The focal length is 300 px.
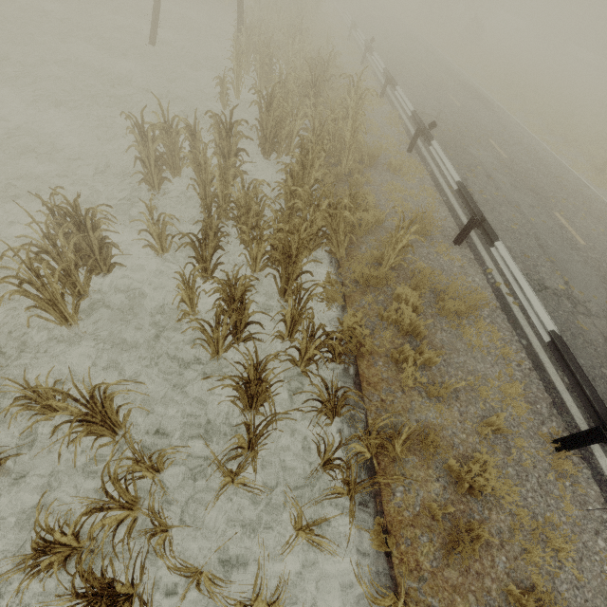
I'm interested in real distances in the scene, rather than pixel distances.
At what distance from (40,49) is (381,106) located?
44.2 ft

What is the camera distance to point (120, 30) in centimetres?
1404

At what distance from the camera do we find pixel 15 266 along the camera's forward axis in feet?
18.7

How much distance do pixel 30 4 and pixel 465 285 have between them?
21912mm

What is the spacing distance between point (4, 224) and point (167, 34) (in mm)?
14514

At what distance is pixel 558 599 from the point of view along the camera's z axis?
12.4 feet

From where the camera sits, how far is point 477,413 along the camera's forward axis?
5137 millimetres

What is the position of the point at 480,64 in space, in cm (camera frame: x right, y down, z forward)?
(1407, -1897, 2414)

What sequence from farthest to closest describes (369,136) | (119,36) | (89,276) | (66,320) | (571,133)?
1. (571,133)
2. (119,36)
3. (369,136)
4. (89,276)
5. (66,320)

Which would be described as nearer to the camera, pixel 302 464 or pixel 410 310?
pixel 302 464

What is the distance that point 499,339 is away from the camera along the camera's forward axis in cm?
628

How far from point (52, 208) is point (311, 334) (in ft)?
14.4

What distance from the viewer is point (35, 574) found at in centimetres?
283

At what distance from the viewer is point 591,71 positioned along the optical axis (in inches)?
1256

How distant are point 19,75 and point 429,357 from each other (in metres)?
14.9

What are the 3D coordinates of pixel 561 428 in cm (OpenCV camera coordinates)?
(444, 215, 524)

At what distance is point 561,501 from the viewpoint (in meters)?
4.52

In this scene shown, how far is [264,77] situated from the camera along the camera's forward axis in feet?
37.1

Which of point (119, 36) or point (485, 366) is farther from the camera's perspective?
point (119, 36)

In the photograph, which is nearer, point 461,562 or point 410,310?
point 461,562

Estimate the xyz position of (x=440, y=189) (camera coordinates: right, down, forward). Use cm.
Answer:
(435, -363, 963)

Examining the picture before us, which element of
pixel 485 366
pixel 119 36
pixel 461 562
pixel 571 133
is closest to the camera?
pixel 461 562

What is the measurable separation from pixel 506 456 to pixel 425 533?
6.23 feet
